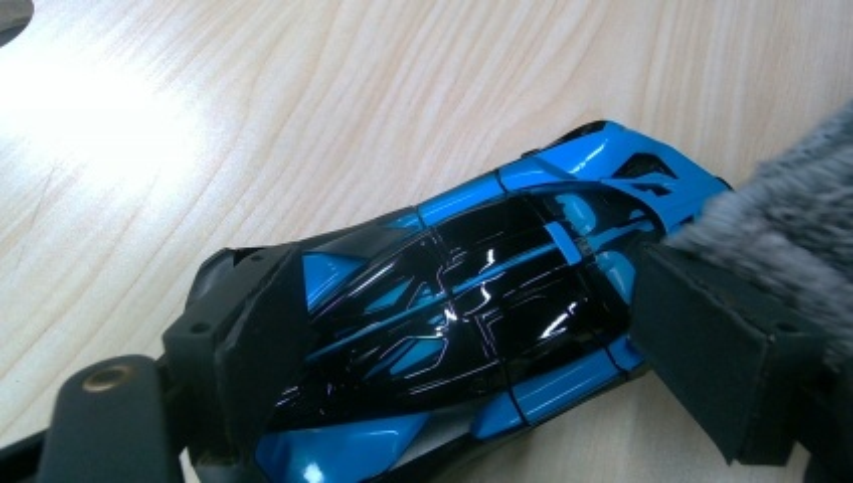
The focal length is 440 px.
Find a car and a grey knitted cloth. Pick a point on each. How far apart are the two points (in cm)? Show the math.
Car: at (469, 290), depth ≈ 9.3 cm
Grey knitted cloth: at (771, 232), depth ≈ 7.5 cm
Difference across the image ≈ 5.2 cm
Depth difference = 9.3 - 7.5 = 1.8 cm
Total distance = sqrt(difference across the image^2 + depth difference^2) = sqrt(5.2^2 + 1.8^2) = 5.5 cm
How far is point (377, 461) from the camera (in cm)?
8.3
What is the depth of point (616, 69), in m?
0.174
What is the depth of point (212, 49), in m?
0.188
